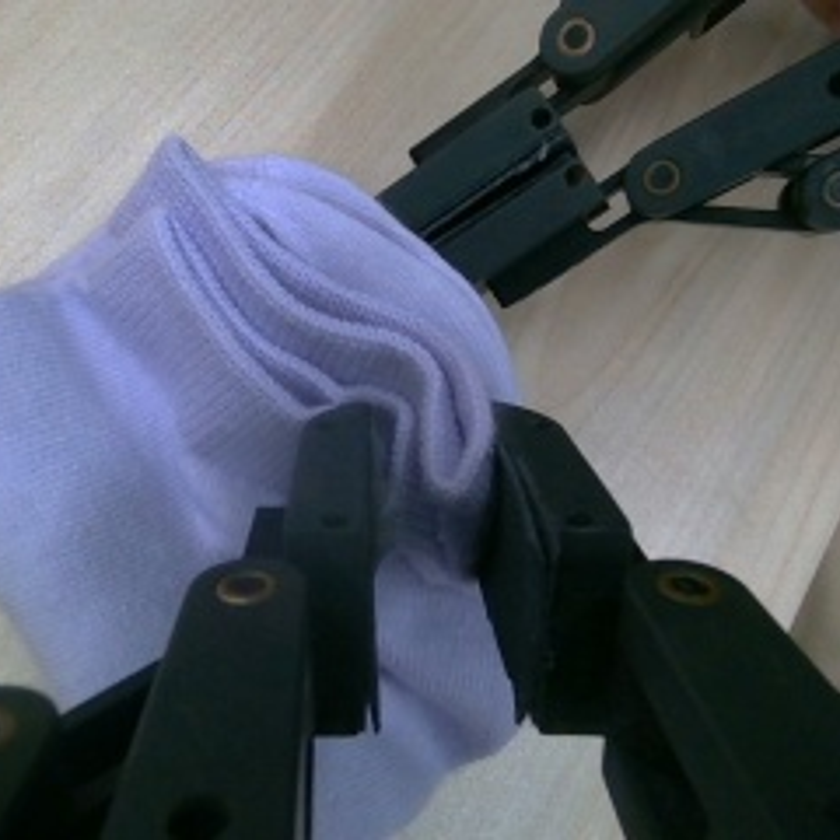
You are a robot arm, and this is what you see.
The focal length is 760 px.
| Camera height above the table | 0.130 m. |
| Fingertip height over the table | 0.023 m. |
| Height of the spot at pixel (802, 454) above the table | 0.000 m. |
